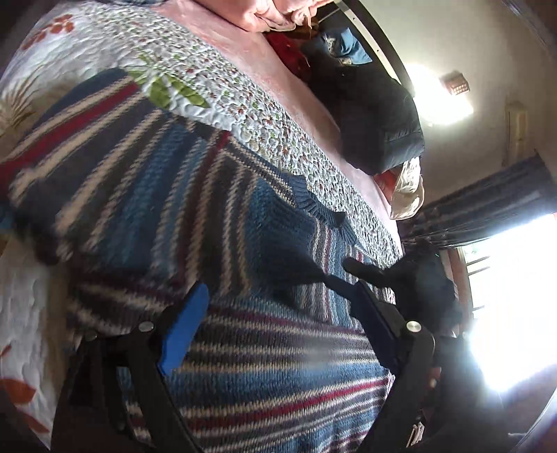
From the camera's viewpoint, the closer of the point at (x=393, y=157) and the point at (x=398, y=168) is the point at (x=393, y=157).
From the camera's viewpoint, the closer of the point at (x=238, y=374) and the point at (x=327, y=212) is the point at (x=238, y=374).
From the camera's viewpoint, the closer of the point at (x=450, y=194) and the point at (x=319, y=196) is the point at (x=319, y=196).
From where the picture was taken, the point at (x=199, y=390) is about 0.114 metres away.
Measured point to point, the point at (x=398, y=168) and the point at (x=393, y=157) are 0.220 metres apart.
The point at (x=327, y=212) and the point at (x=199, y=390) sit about 0.297 metres from each other.
